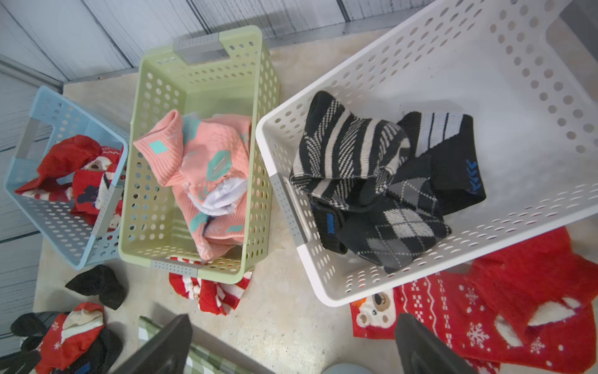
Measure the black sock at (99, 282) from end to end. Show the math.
Real span ≈ 9.6 cm
Edge pixels: (80, 274), (125, 295)
Apparent span = √((125 - 80)² + (295 - 274)²) = 50 px
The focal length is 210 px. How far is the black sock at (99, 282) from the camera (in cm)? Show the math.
Depth = focal length × real span / apparent span = 210 × 9.6 / 50 = 40.3 cm
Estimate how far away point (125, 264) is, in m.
0.408
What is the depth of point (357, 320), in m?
0.262
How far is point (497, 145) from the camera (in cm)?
23.9
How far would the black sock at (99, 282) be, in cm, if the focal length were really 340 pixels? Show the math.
Depth = focal length × real span / apparent span = 340 × 9.6 / 50 = 65.3 cm
